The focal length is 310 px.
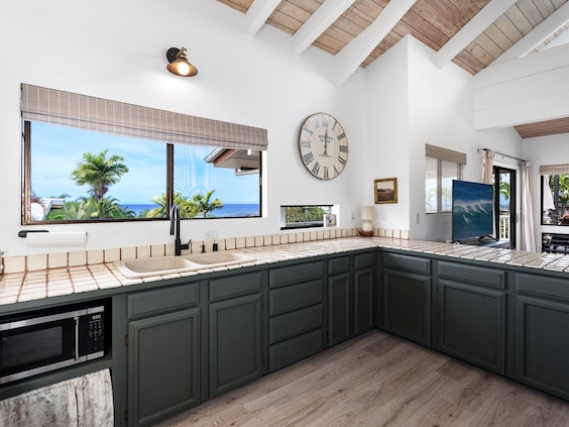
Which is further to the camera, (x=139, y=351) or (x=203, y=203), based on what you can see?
(x=203, y=203)

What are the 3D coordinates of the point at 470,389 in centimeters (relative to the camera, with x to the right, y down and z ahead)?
(130, 123, 215)

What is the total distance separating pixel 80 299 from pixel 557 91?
502 cm

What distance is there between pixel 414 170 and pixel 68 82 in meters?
3.26

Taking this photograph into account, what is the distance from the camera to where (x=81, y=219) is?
2.14 metres

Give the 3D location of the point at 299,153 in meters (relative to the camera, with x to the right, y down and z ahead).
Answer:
(0.16, -0.63, 3.26)

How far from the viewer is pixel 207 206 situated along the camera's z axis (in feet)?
8.99

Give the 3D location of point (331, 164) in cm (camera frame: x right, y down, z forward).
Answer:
(54, -57, 354)

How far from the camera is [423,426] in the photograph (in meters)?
1.80

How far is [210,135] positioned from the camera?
2.59m

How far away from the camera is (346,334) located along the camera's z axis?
110 inches

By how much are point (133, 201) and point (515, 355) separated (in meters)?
3.01

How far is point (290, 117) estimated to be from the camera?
319cm

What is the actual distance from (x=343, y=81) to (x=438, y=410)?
323cm

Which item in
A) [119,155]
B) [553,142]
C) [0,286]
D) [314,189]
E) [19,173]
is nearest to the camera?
[0,286]

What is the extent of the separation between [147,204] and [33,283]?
94 centimetres

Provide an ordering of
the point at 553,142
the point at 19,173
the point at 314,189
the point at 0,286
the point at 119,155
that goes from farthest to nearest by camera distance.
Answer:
the point at 553,142 > the point at 314,189 > the point at 119,155 > the point at 19,173 > the point at 0,286

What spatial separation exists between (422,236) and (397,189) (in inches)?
25.8

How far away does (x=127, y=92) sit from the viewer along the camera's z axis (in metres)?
2.24

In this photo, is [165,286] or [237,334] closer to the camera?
[165,286]

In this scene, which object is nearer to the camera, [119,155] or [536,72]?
[119,155]

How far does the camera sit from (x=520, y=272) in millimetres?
2129

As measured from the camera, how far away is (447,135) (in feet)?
13.1
